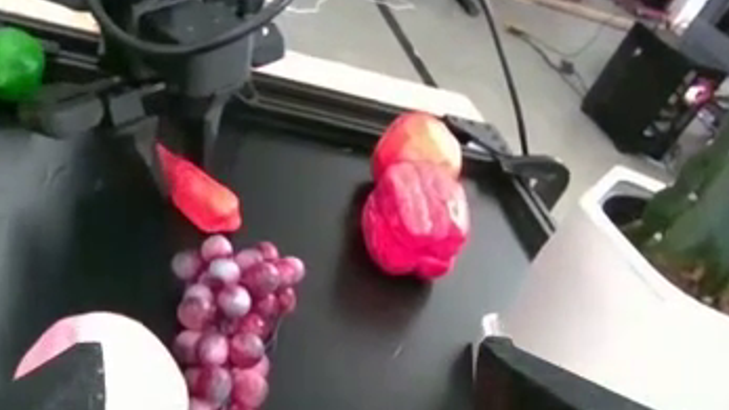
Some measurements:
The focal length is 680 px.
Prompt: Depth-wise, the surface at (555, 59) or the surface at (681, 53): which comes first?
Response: The surface at (681, 53)

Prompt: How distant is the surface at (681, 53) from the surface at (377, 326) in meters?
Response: 3.170 m

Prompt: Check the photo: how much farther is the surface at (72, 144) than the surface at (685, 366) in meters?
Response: 0.120 m

